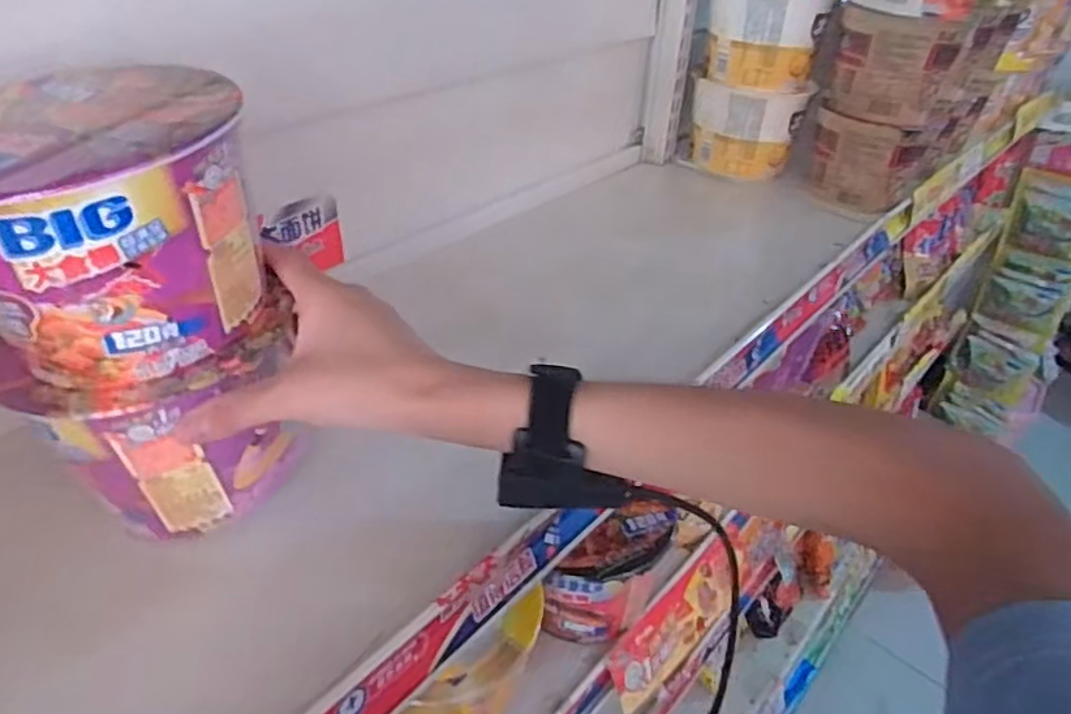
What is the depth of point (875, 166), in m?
0.772
